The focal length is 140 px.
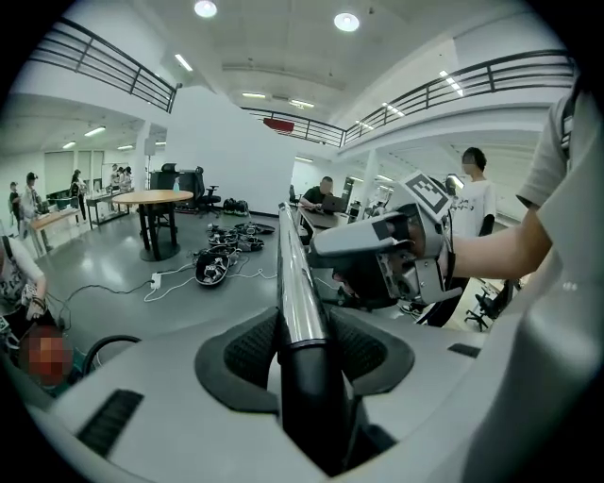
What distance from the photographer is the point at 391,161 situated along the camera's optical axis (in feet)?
12.36

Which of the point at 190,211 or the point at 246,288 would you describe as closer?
the point at 246,288

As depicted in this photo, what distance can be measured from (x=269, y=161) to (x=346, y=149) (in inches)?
106.48

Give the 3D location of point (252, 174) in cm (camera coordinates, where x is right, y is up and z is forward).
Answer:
(-134.0, 173.4, 358.3)

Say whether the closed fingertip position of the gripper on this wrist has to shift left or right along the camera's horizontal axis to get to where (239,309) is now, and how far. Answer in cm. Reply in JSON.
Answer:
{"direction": "left", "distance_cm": 53.3}

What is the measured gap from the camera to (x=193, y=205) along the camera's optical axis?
2940mm

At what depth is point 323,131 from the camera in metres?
4.82

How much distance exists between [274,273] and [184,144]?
4228mm

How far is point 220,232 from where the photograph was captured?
91.46 inches

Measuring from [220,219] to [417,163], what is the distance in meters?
5.64

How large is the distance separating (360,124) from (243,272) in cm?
559.5

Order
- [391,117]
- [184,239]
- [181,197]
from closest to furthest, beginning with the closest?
[181,197], [184,239], [391,117]

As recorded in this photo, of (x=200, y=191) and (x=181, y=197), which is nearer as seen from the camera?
(x=181, y=197)

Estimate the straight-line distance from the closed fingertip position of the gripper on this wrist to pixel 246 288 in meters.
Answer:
1.41

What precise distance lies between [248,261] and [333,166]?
5.91 meters

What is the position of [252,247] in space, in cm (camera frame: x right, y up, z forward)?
(-71.7, -13.2, 200.8)

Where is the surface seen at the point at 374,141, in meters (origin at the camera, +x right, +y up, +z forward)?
(1.786, 2.391, 2.906)

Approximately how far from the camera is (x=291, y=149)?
360.5 centimetres

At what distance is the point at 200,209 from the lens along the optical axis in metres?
3.18

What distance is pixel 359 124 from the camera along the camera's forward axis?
391.4 centimetres

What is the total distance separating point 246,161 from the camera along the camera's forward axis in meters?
3.41

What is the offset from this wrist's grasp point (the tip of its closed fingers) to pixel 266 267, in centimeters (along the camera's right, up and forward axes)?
(-45.2, -31.2, 164.2)

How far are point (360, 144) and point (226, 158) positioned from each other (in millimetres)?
3745

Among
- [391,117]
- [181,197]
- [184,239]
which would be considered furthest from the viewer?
[391,117]

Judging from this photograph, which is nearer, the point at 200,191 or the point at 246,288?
the point at 246,288

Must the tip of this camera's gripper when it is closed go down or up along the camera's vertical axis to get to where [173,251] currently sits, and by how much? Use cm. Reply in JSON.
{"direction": "down", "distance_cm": 11.7}

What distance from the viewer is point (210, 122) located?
2.75m
